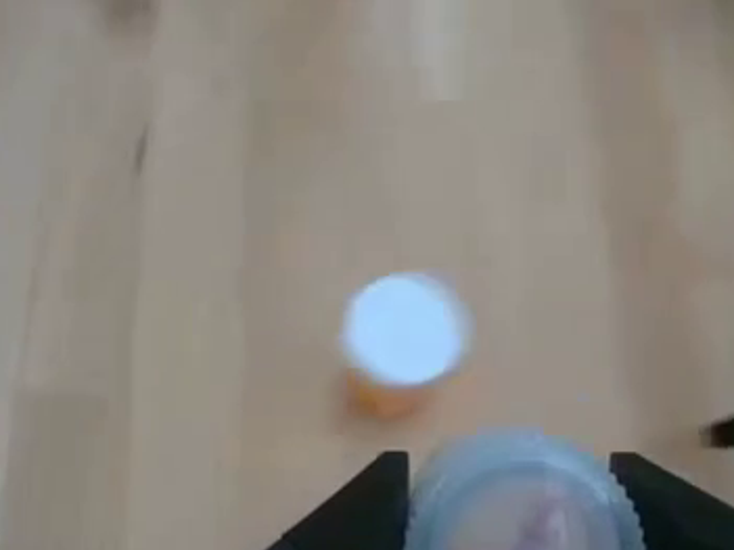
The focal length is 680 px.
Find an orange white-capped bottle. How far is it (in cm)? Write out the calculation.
Position in the image: (408, 323)
Edge pixels: (343, 356), (468, 331)
Apparent size = √((468 − 343)² + (356 − 331)²) = 127 px
True size ≈ 4.9 cm
Depth = focal length × true size / apparent size = 680 × 4.9 / 127 = 26.2 cm
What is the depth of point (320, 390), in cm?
31.1
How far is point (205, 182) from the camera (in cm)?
33.0
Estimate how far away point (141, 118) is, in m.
0.334
